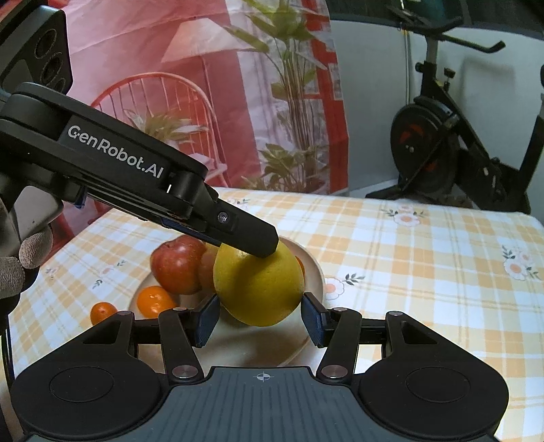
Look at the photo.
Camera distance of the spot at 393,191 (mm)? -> 1245 millimetres
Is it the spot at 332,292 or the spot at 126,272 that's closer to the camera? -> the spot at 332,292
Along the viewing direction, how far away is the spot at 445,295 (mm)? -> 193 millimetres
